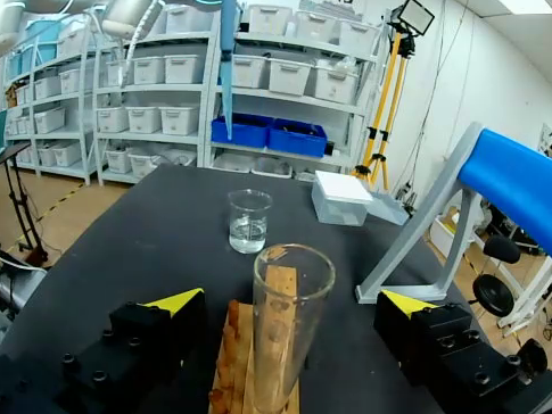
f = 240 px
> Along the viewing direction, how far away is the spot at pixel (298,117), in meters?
~2.137 m
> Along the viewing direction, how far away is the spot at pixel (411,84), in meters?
~1.858 m
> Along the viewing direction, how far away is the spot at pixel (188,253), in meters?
~0.349 m
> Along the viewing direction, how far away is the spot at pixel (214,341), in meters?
~0.229 m
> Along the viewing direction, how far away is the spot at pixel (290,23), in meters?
~1.478 m
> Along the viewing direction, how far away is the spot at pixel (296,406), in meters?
~0.113 m
